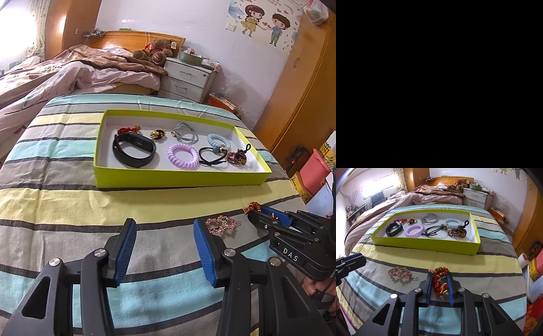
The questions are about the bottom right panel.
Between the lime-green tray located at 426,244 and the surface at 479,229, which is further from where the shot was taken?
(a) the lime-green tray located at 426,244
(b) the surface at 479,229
(b) the surface at 479,229

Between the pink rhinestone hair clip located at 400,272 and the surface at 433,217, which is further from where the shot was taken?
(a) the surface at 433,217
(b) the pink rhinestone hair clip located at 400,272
(a) the surface at 433,217

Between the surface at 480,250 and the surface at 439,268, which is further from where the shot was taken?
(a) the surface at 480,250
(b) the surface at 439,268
(a) the surface at 480,250

